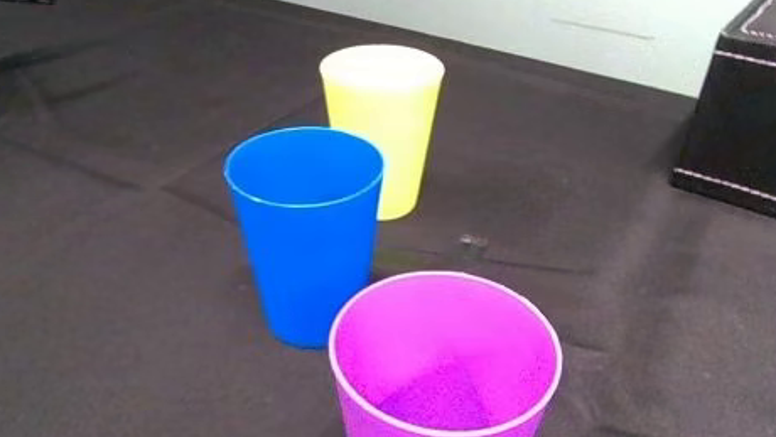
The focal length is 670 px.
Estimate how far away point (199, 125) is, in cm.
47.2
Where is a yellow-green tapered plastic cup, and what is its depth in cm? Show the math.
Location: (382, 125)
Opposite edges: (327, 121), (430, 141)
Size in pixels = √((430 - 327)² + (141 - 121)²) = 105 px
Real size ≈ 5.5 cm
Depth = focal length · real size / size in pixels = 670 · 5.5 / 105 = 35.1 cm
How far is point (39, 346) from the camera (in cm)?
29.6
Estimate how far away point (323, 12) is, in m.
0.676
